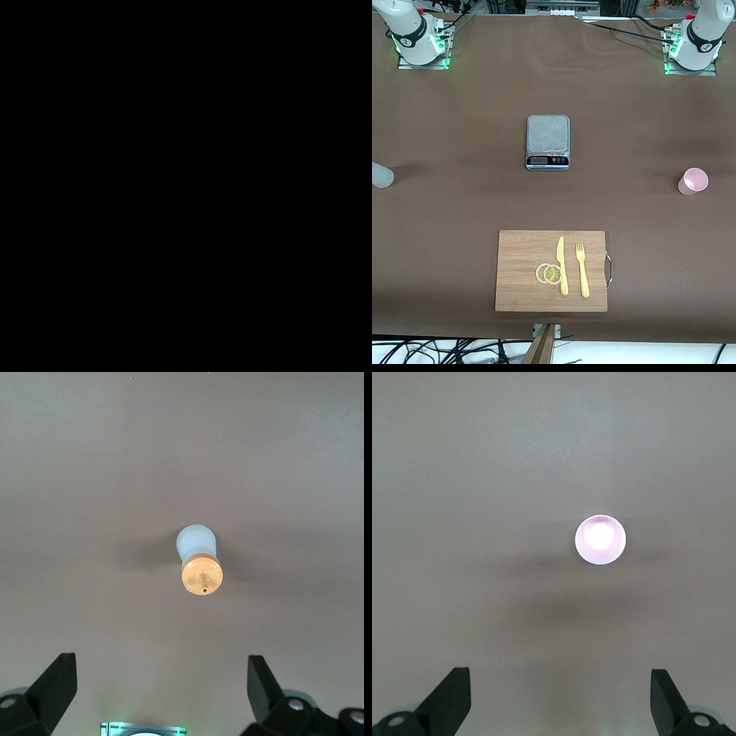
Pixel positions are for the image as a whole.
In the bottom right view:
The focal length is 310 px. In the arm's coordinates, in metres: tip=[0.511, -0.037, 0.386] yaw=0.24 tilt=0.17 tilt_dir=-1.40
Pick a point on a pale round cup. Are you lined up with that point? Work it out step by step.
Pale round cup: at (600, 539)
Where the gripper would land: (576, 546)
Error right in the picture ≈ 0.039 m
Error up in the picture ≈ 0.004 m
Picture right, in the arm's axes = (cos(yaw), sin(yaw)) = (cos(0.24), sin(0.24)) = (0.971, 0.238)
Picture up, in the arm's axes = (-sin(yaw), cos(yaw)) = (-0.238, 0.971)
Move = error right × picture right + error up × picture up = 0.039 × (0.971, 0.238) + 0.004 × (-0.238, 0.971) = (0.037, 0.013) m
Goal = tip + move = (0.511, -0.037) + (0.037, 0.013) = (0.548, -0.024) m
Length of the move = √(0.037² + 0.013²) = 0.039 m
Lined up (within 0.02 m)? 0.039 ≥ 0.02, so no
